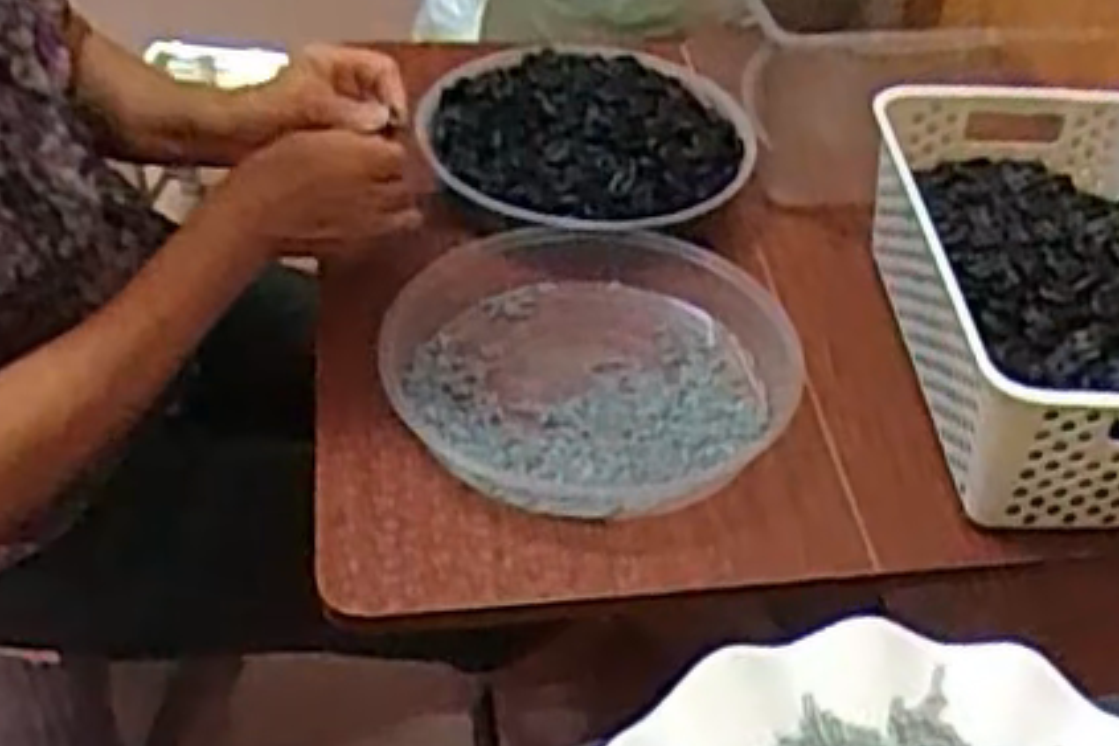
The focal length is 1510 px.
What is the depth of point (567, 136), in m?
1.006
